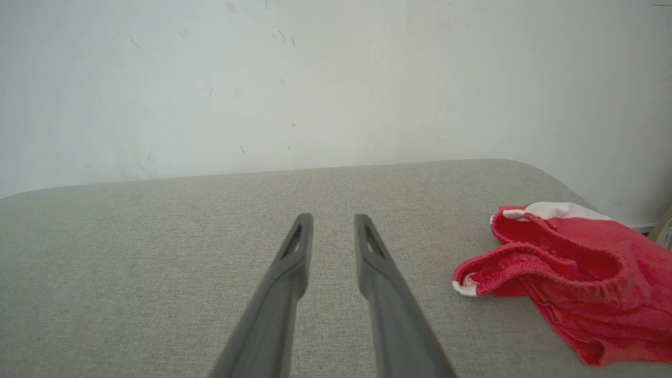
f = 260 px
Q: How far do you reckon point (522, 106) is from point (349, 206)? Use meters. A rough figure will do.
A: Estimated: 0.44 meters.
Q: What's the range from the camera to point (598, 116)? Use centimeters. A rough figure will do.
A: The depth is 50 centimeters.
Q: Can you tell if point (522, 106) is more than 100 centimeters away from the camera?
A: No.
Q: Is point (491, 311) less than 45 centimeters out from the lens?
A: Yes.
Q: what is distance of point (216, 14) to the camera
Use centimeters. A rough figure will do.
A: Around 43 centimeters.
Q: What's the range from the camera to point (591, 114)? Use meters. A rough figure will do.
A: Maybe 0.50 meters.
